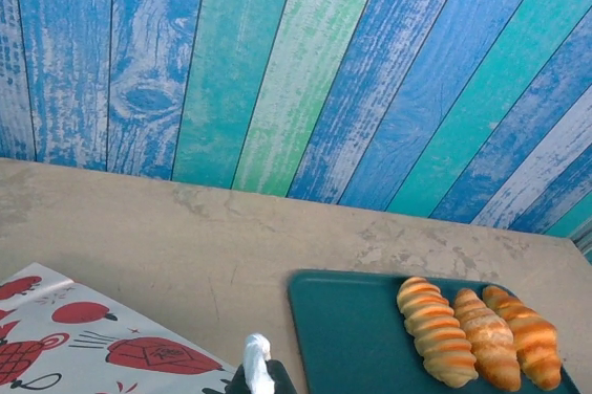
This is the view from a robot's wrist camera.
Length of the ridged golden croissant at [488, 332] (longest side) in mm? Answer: 138 millimeters
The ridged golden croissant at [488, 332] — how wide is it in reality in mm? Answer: 53 millimeters
